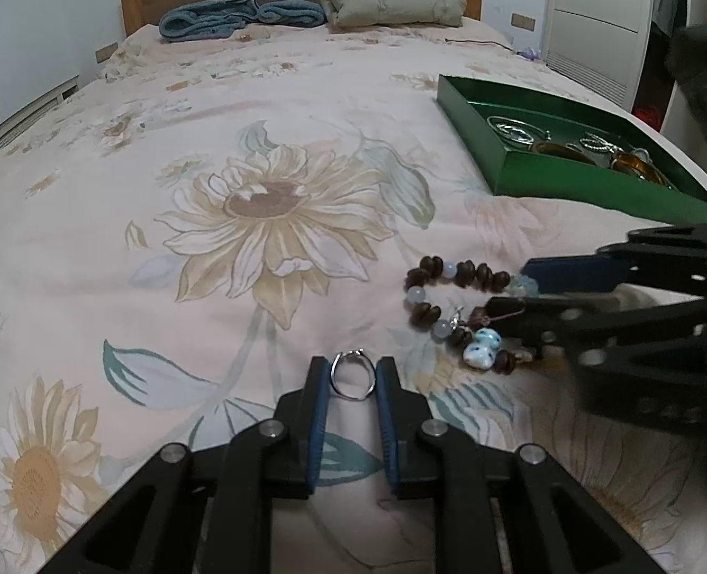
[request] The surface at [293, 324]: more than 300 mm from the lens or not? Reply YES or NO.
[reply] NO
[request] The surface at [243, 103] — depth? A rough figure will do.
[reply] 309 mm
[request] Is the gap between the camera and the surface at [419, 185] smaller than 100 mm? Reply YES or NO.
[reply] NO
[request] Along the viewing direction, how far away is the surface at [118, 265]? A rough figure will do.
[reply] 140 mm
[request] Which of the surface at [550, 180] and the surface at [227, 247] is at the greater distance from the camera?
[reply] the surface at [550, 180]
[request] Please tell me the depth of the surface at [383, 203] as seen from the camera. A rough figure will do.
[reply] 169 mm
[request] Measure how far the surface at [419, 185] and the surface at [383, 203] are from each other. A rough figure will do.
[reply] 31 mm
